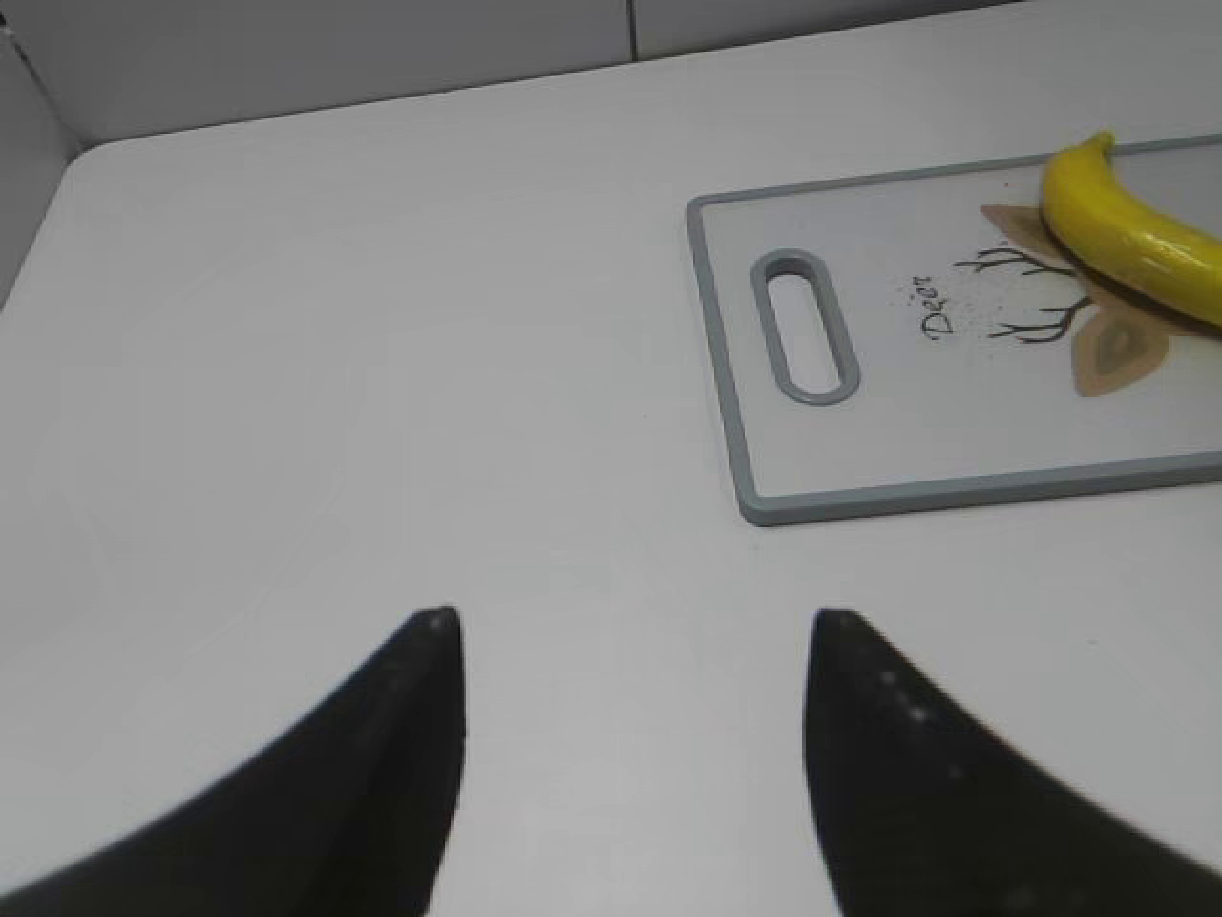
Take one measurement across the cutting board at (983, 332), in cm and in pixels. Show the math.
Actual span: about 21.9 cm
Edges: (713, 361), (1171, 313)
Span in the image = sqrt((1171 - 713)^2 + (361 - 313)^2) = 461 px
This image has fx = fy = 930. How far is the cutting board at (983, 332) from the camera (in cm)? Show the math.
Distance from the camera = focal length * actual span / span in the image = 930 * 21.9 / 461 = 44.2 cm
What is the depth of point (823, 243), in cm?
51.5
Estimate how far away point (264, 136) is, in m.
0.65
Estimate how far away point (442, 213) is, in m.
0.57
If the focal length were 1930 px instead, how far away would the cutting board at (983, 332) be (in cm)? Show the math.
Distance from the camera = focal length * actual span / span in the image = 1930 * 21.9 / 461 = 91.7 cm
